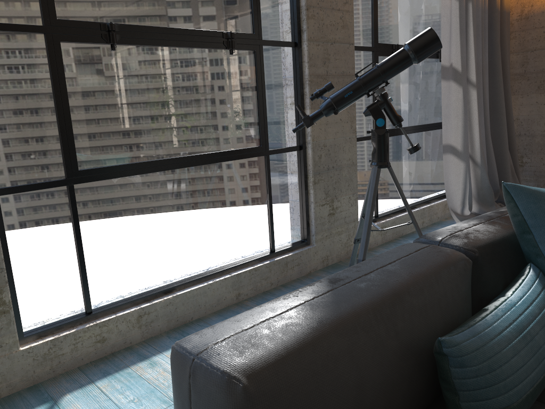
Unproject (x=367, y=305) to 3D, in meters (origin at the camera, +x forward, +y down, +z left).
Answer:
(0.94, 0.20, -0.19)

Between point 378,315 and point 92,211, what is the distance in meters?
1.58

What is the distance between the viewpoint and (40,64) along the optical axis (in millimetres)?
1918

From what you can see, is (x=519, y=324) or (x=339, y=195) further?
(x=339, y=195)

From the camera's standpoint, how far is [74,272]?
2105 millimetres

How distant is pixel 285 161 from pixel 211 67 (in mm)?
744

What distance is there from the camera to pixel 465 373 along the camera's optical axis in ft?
3.05

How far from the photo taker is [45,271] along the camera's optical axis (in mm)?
2020

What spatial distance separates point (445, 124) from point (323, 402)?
3448 mm

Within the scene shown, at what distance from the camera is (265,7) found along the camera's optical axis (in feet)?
8.78

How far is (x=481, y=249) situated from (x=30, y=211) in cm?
171

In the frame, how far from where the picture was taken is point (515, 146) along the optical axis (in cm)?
432

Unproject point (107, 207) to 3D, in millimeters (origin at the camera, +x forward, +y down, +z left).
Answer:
(2175, 16, 762)

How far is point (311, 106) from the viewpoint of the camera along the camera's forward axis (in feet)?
9.56

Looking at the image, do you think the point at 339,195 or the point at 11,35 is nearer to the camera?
the point at 11,35

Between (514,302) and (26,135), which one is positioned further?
(26,135)

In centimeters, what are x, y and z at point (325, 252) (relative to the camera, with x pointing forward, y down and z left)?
(316, 32, -36)

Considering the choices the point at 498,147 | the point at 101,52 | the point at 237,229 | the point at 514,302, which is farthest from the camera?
the point at 498,147

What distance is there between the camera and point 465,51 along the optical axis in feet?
12.3

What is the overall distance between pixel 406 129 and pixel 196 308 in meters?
2.27

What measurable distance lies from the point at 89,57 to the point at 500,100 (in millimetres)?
3485

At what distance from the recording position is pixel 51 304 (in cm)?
205

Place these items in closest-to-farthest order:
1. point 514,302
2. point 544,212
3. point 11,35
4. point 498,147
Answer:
point 514,302, point 544,212, point 11,35, point 498,147
